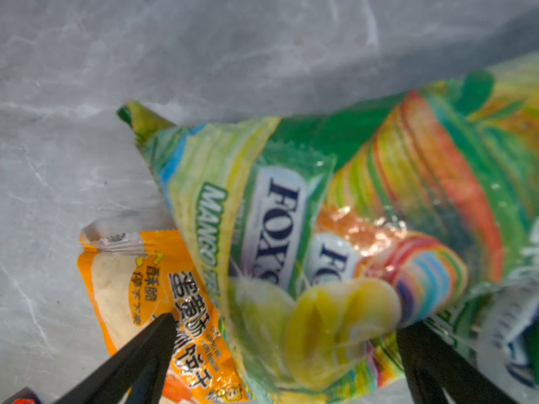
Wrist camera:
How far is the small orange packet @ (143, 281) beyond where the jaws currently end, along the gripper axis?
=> 0.3 inches
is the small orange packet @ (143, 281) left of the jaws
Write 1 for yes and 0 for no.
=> 1
